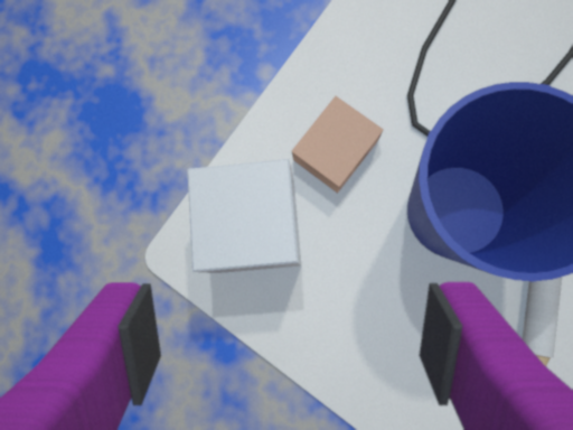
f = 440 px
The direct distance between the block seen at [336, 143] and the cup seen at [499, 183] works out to 0.091 meters.
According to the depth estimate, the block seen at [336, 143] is 0.237 meters from the camera.
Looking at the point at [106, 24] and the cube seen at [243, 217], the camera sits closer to the cube seen at [243, 217].
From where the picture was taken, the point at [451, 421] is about 0.230 meters away.
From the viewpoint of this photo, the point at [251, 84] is 0.269 meters away.
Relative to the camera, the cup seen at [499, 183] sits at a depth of 0.237 meters.
